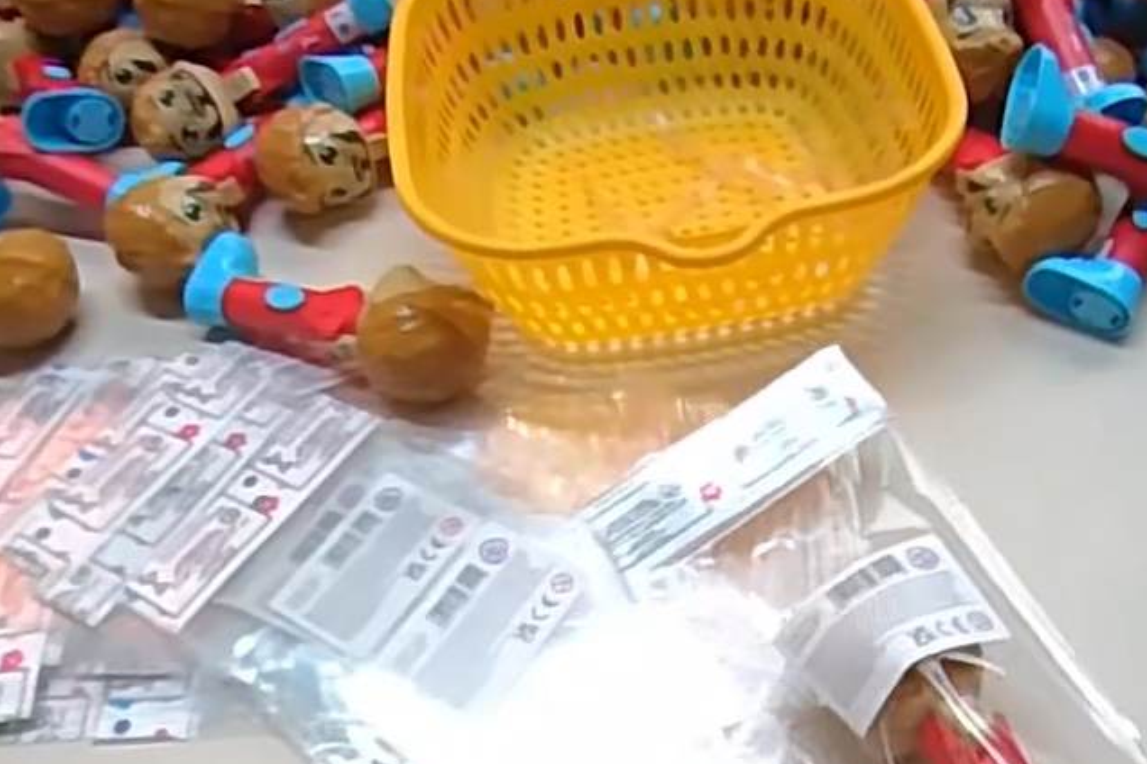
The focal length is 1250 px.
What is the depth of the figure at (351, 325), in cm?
45.8
